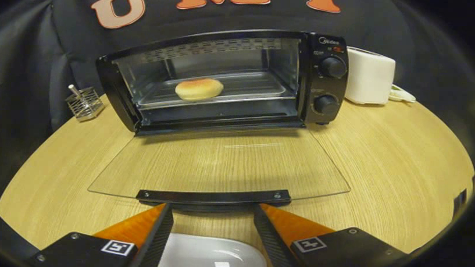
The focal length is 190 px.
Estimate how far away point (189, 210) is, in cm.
19.2
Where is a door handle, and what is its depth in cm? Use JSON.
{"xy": [213, 195], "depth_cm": 19.4}
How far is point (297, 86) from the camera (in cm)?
25.3
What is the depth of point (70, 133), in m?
0.500
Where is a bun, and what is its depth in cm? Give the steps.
Location: (199, 88)
Endpoints: (175, 91), (223, 87)
Size in pixels = √((223 - 175)² + (91 - 87)²) = 48 px
True size ≈ 7.3 cm
Depth = focal length × true size / size in pixels = 190 × 7.3 / 48 = 28.9 cm
